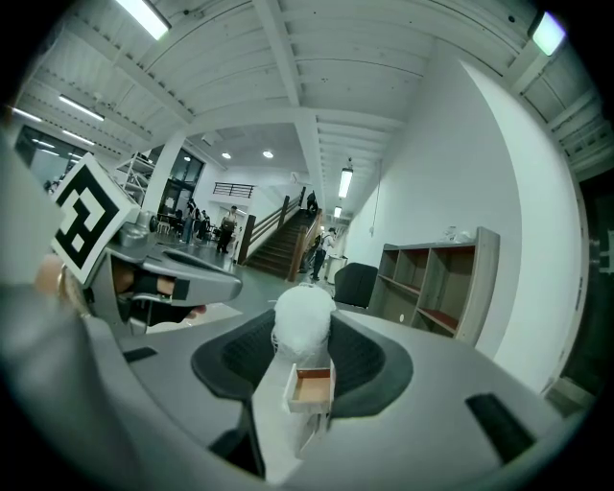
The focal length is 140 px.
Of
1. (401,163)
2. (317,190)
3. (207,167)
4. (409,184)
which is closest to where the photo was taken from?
(409,184)

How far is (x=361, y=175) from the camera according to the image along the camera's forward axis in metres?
2.774

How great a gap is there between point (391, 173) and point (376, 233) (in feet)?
2.644

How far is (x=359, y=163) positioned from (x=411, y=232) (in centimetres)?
205.2

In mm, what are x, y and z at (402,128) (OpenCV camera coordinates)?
(1093, -1267, 1203)

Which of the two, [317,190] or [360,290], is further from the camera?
[317,190]

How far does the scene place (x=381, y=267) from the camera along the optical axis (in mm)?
1098

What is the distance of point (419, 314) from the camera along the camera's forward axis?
1.614 ft

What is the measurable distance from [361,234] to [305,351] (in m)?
3.021

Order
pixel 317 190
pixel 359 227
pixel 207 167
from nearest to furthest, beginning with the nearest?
pixel 359 227 < pixel 317 190 < pixel 207 167

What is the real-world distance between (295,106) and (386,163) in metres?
1.456

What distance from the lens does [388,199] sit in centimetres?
156.6

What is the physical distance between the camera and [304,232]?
3.148 m

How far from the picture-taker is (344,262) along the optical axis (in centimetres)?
402.2

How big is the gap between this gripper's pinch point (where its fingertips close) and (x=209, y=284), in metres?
0.081

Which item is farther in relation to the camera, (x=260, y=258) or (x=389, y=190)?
(x=260, y=258)

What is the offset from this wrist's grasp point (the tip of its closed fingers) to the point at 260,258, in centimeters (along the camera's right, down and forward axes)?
(-120.9, 42.4, 362.6)

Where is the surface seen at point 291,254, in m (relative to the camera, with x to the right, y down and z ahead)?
(-0.407, 0.383, 3.915)

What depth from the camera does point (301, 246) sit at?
3.151 meters

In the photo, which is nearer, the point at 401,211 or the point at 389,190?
the point at 401,211

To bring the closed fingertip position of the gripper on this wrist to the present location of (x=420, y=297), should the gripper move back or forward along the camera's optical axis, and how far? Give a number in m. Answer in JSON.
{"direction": "forward", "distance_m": 0.393}

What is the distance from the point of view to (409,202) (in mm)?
1015

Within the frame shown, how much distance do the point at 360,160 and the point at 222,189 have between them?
6.677m

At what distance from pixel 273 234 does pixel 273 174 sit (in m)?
3.311

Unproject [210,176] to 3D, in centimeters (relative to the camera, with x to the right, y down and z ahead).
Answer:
(-492.2, -329.3, 629.0)

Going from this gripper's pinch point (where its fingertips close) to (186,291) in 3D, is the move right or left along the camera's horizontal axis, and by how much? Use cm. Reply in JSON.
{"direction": "left", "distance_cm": 9.3}

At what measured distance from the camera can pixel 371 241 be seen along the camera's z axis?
6.560ft
